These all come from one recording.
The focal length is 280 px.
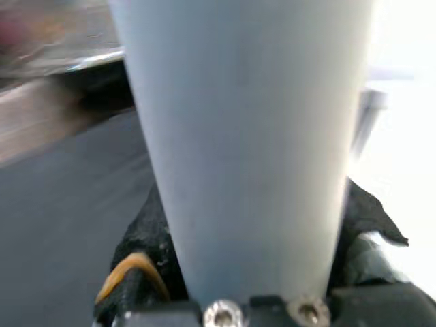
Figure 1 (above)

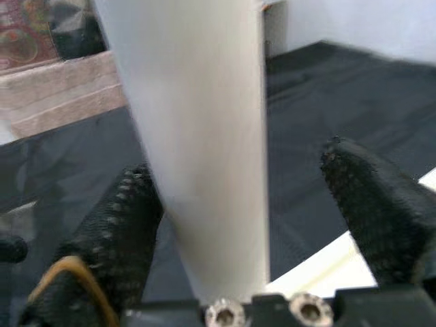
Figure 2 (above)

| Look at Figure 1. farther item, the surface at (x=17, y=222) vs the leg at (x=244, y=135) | the surface at (x=17, y=222) |
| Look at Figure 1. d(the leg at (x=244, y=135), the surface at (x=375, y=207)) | 3.8 cm |
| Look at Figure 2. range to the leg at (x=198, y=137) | 6.5 cm |
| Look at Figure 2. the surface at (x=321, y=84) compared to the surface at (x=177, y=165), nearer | the surface at (x=177, y=165) |
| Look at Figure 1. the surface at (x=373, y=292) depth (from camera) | 5.8 cm |
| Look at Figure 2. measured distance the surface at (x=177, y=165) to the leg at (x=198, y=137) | 1.0 cm |
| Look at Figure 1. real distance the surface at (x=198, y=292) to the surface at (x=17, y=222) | 23.0 cm |
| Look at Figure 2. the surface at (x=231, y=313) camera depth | 5.5 cm |
